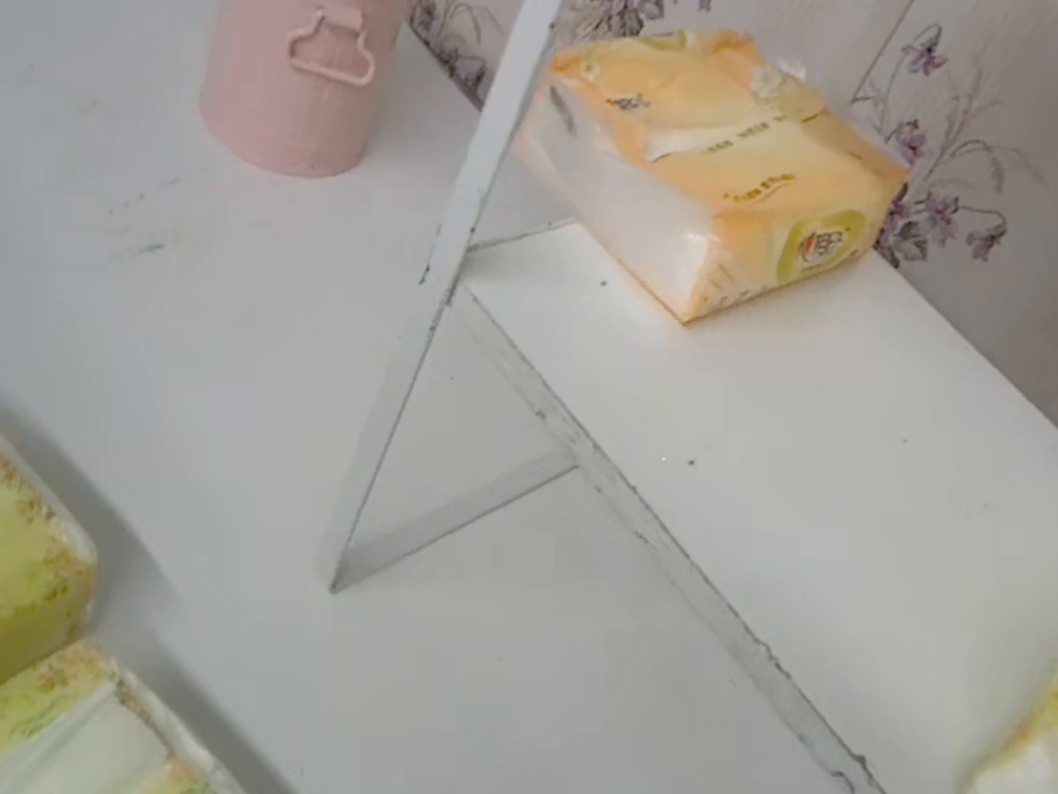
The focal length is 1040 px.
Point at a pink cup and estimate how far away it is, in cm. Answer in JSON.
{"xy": [310, 25], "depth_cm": 51.6}
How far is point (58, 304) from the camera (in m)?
0.451
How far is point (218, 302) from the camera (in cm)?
49.3
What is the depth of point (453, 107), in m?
0.692
